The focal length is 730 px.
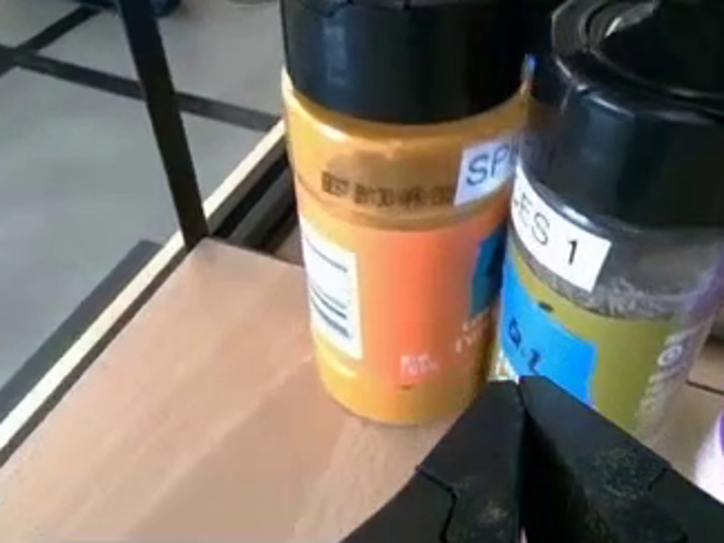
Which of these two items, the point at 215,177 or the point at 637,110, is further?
the point at 215,177

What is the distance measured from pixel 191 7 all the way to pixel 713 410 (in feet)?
6.911

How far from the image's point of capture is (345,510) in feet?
0.549

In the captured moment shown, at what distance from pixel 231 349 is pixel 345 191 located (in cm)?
8.5

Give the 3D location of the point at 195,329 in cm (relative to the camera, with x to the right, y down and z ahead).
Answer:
(-4.6, 1.6, 20.9)

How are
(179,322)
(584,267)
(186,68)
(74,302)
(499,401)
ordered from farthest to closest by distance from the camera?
(186,68) > (74,302) > (179,322) > (584,267) > (499,401)

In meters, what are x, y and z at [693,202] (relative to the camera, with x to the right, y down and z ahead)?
(0.050, -0.010, 0.104)

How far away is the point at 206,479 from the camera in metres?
0.175

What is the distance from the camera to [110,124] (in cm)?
172.0

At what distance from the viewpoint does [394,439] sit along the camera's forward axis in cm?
18.0

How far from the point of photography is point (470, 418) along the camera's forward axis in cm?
8.8

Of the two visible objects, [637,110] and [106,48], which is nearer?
[637,110]

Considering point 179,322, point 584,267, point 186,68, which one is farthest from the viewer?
point 186,68

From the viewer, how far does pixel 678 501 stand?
0.064 metres

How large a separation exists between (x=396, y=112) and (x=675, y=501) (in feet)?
0.253

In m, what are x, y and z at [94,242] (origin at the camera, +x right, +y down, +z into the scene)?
(-0.508, -0.055, 1.455)

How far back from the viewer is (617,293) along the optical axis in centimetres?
12.0

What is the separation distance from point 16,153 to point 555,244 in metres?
1.739

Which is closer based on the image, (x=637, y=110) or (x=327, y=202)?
(x=637, y=110)

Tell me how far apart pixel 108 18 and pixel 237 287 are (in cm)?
206.8

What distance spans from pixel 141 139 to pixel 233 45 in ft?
1.401

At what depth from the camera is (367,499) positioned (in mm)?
169

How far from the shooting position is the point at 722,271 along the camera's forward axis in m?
0.118
